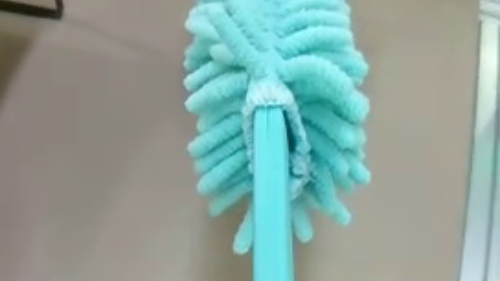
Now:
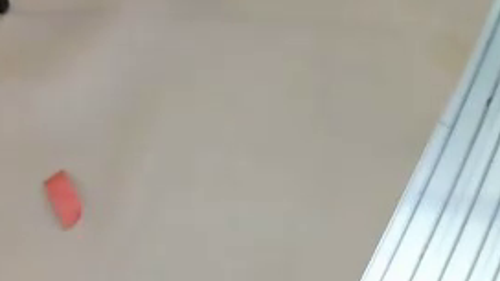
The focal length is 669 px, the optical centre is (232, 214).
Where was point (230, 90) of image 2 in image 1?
out of view
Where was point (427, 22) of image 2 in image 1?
out of view
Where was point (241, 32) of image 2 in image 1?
out of view
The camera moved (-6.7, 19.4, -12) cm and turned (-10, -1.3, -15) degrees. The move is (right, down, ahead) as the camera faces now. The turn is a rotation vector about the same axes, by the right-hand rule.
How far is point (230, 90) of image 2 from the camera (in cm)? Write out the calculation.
In image 1: out of view, so can't triangulate
Depth ≈ 58.2 cm
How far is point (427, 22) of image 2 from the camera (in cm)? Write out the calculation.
In image 1: out of view, so can't triangulate
Depth ≈ 62.9 cm
